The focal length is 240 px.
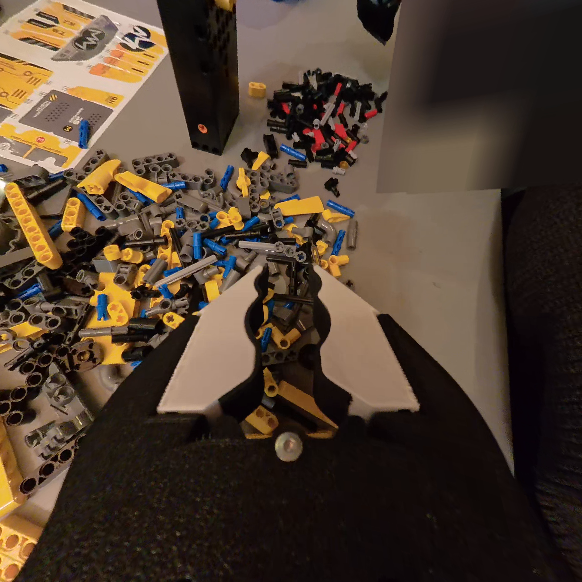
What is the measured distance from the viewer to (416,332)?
0.174 metres

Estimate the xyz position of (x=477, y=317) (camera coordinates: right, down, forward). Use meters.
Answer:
(0.142, 0.020, 0.186)

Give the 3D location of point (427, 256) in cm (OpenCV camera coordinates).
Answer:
(11.1, -2.8, 19.9)

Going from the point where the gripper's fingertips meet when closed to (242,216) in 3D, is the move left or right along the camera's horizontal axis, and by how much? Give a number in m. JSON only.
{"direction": "left", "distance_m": 0.035}

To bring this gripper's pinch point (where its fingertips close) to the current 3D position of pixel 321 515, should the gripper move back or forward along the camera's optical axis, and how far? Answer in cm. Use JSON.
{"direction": "back", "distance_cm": 11.0}

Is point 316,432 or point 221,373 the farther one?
point 316,432

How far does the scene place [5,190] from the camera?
153mm

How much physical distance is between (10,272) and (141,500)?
16.8 cm

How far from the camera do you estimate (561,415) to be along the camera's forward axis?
4.72 inches

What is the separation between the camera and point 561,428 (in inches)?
4.70

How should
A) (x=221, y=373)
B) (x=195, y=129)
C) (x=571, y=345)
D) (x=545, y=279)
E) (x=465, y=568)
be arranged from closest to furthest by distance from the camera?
(x=465, y=568), (x=221, y=373), (x=571, y=345), (x=545, y=279), (x=195, y=129)

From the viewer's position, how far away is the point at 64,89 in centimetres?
19.9

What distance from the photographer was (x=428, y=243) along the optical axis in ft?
0.666

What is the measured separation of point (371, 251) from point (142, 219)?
0.550ft

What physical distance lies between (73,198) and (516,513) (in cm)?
24.1

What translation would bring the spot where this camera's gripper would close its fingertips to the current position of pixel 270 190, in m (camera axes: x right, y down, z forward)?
(-0.016, -0.066, 0.043)

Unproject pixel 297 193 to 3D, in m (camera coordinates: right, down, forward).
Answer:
(0.005, -0.079, 0.199)

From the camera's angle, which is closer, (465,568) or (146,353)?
(465,568)

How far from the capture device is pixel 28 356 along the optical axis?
0.126 meters

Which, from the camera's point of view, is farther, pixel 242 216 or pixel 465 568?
pixel 242 216

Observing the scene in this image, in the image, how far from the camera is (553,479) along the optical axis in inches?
4.79

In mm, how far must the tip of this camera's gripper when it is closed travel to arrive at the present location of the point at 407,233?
114

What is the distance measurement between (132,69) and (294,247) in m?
0.227

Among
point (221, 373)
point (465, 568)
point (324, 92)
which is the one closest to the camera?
point (465, 568)

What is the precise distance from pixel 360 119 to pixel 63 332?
291 mm

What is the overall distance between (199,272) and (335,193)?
127mm

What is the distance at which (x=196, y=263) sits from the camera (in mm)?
151
